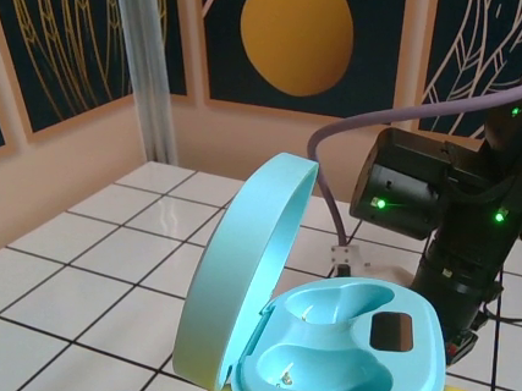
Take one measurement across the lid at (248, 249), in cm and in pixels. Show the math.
True span ≈ 4.6 cm
Endpoints: (188, 379), (292, 155)
Apparent span = √((292 - 188)² + (379 - 155)²) = 247 px
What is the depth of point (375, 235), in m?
0.675
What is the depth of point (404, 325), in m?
0.098
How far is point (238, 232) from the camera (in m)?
0.083
